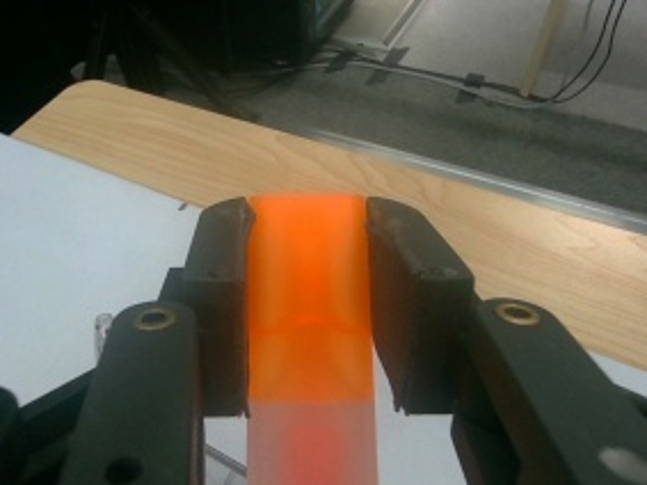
(1) depth of the surface at (261, 241)
[cm] Round it. Digits only.
Solution: 9
(2) Which sits further from the lens, the surface at (26, 200) or the surface at (405, 374)?
Solution: surface at (26, 200)
(3) Seen from the camera, which is farther off, the surface at (154, 65) or the surface at (540, 380)?
Solution: surface at (154, 65)
